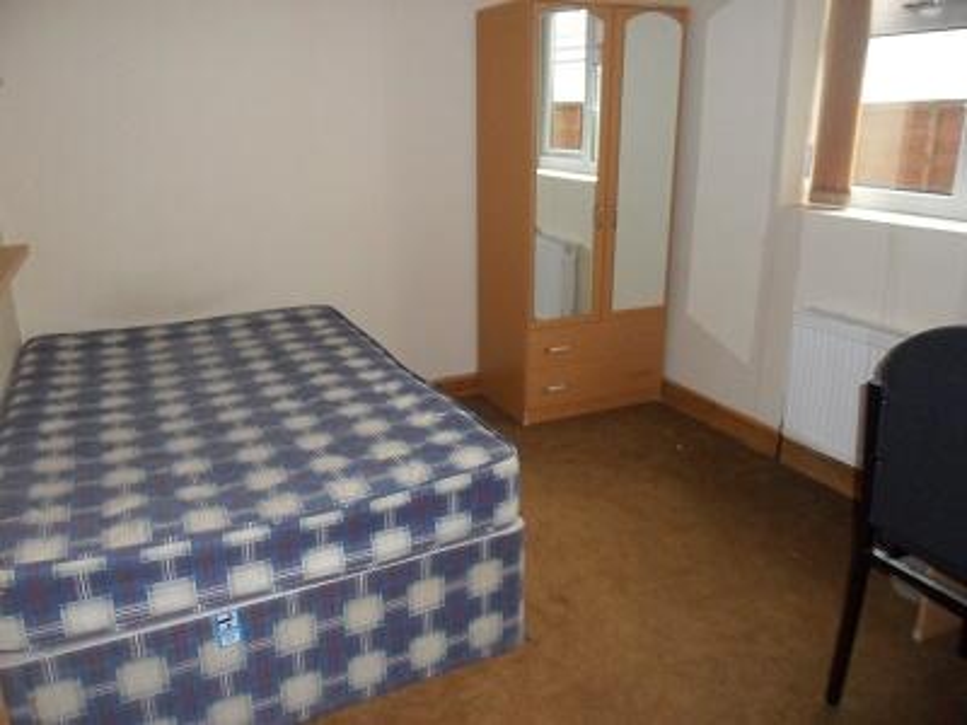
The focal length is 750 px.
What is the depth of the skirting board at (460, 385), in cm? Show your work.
Opposite edges: (435, 386), (479, 378)
Physical size ≈ 23.6 cm
Apparent size = √((479 - 435)² + (386 - 378)²) = 45 px
Distance = focal length · physical size / apparent size = 750 · 23.6 / 45 = 393.3 cm
